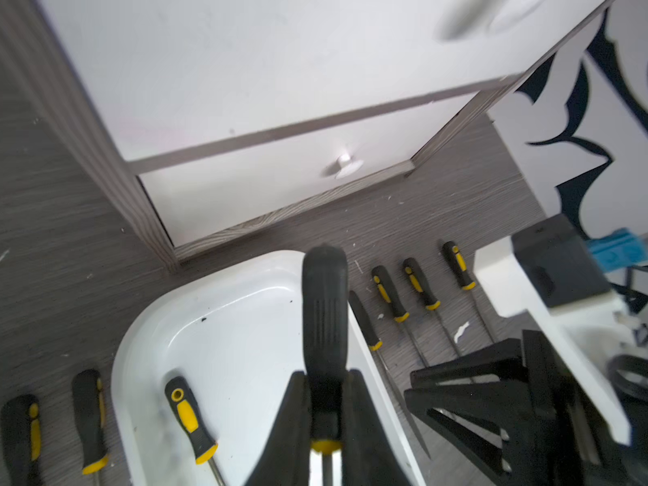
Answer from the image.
> Depth reading at pixel (229, 32), in mm?
75
> distance from camera to pixel (229, 350), in mm?
237
> How far is pixel (142, 61) from me, looking through this camera, in mm?
70
> From where this photo was taken, how far away is pixel (57, 67), in mm?
61
